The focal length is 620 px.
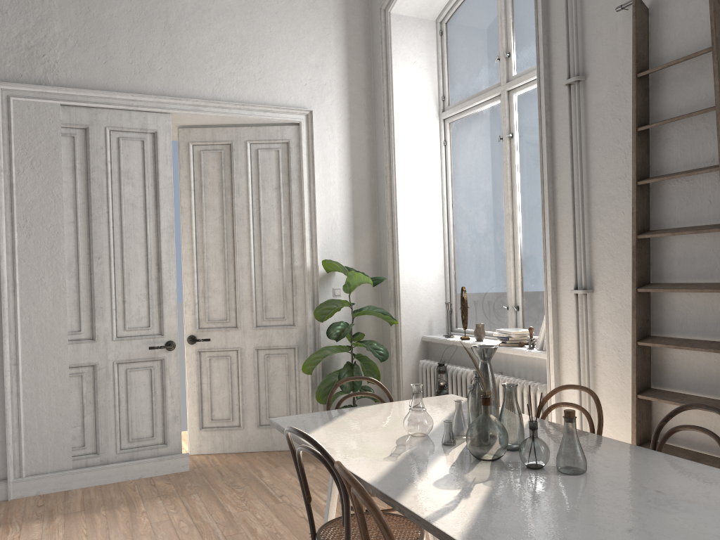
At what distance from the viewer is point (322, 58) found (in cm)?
547

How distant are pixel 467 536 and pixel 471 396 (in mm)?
887

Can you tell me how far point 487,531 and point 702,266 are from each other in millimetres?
1789

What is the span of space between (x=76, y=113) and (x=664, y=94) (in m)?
3.94

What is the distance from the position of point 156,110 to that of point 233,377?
7.47 feet

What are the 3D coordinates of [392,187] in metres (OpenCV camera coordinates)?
(0.28, -0.76, 5.39)

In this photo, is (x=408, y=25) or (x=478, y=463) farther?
(x=408, y=25)

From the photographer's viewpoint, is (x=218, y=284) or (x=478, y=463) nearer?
(x=478, y=463)

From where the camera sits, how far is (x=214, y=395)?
5362mm

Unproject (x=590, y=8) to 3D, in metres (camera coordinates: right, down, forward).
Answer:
(1.24, -1.43, 3.34)

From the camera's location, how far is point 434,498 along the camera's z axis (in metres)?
1.94

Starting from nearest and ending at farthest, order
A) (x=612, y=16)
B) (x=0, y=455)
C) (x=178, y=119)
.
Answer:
(x=612, y=16) < (x=0, y=455) < (x=178, y=119)

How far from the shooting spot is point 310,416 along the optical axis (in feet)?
10.3

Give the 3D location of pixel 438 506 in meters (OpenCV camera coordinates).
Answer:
(0.24, 0.70, 1.88)

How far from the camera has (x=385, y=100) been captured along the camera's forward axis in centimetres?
541

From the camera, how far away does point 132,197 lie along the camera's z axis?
481 cm

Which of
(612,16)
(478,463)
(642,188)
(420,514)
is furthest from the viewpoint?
(612,16)

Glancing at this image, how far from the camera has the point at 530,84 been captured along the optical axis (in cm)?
450

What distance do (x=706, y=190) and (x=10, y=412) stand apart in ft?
14.8

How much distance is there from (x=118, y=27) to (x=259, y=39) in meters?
1.11

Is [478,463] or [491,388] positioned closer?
[478,463]

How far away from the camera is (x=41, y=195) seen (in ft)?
14.8

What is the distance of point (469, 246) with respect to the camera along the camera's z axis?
527 centimetres
